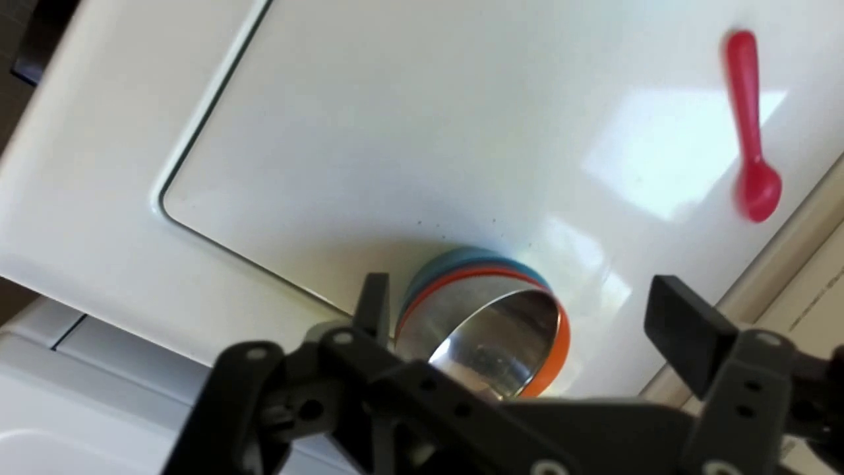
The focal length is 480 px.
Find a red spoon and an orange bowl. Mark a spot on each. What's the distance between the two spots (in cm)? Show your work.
Red spoon: at (748, 125), depth ≈ 36.9 cm
Orange bowl: at (554, 359), depth ≈ 36.0 cm
Gap across the image ≈ 23.2 cm
Depth gap = 36.9 - 36.0 = 0.9 cm
Straight-line distance = √(gap across the image² + depth gap²) = √(23.2² + 0.9²) = 23.2 cm
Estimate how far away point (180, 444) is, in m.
0.082
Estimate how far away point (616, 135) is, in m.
0.356
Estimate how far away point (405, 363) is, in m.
0.098
